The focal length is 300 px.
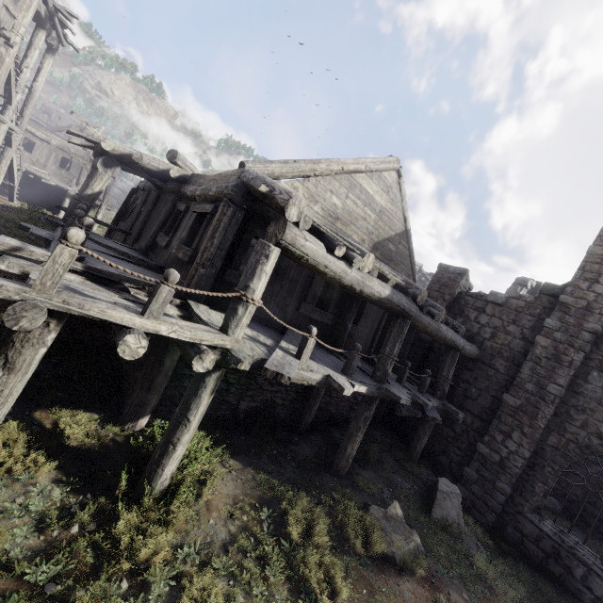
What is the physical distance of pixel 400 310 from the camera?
744 centimetres

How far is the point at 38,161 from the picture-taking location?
23375mm

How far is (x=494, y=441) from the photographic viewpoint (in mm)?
10500

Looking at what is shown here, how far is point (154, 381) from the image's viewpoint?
6.23m

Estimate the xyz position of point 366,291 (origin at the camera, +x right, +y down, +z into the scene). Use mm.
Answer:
(1415, -217, 6609)

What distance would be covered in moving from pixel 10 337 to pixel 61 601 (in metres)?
2.93

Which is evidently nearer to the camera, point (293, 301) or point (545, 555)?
point (293, 301)

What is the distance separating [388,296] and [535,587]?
837cm

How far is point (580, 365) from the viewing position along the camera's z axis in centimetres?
989

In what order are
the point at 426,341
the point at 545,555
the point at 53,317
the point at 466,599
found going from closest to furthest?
the point at 53,317, the point at 466,599, the point at 545,555, the point at 426,341

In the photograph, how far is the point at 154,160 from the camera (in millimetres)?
9469

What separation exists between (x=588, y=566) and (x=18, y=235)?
24775 mm

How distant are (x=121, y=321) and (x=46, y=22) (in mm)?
19512

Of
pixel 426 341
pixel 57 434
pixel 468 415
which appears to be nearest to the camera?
pixel 57 434

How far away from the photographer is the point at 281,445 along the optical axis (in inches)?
318

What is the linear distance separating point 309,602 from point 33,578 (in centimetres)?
352

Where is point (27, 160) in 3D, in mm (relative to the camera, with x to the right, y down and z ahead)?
(-20936, -10775, 23062)

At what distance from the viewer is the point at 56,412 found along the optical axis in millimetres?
5512

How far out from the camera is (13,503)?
4.03 metres

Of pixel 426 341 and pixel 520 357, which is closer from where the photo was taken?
pixel 520 357

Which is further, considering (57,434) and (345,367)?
(345,367)

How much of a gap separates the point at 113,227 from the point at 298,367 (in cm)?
1125

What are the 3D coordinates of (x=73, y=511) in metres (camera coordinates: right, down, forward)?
(-3.19, 2.92, 4.20)
